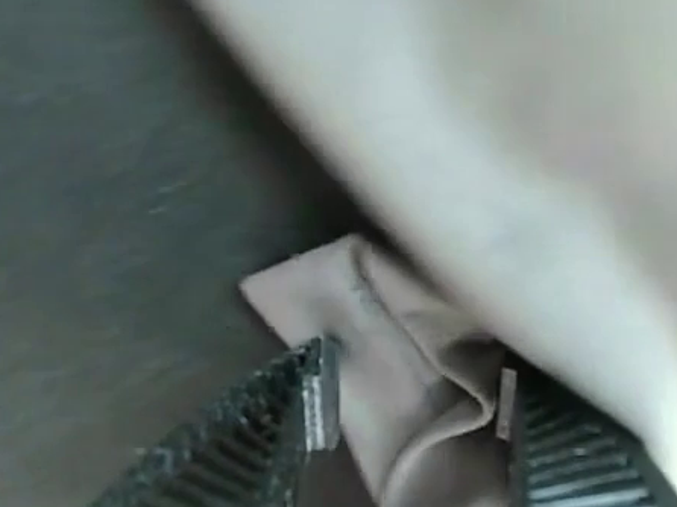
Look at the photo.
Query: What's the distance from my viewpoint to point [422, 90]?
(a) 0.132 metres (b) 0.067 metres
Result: (a) 0.132 metres
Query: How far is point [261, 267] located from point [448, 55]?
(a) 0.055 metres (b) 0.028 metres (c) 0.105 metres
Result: (a) 0.055 metres
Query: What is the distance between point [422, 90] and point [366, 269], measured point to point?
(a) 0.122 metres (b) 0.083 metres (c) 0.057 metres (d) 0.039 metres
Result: (d) 0.039 metres
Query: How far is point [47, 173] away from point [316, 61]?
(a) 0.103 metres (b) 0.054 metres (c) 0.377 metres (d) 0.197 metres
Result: (b) 0.054 metres
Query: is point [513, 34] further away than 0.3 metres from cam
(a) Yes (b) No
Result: (b) No
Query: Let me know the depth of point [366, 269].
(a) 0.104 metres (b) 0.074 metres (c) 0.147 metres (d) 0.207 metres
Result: (c) 0.147 metres
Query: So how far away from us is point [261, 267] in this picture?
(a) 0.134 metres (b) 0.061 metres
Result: (a) 0.134 metres
